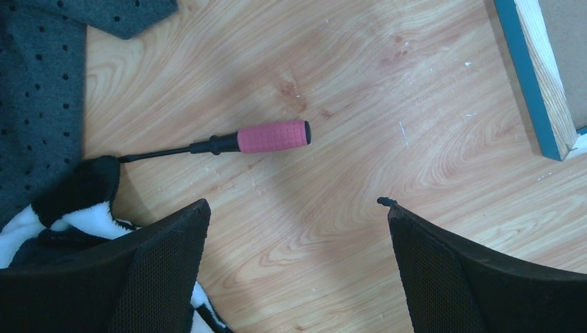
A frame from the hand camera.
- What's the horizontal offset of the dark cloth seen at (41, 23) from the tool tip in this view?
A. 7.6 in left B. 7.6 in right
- A
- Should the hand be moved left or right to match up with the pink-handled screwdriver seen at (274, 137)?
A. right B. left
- B
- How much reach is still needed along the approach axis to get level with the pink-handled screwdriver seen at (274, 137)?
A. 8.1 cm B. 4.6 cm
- A
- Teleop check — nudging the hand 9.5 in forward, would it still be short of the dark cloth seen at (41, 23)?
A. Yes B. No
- B
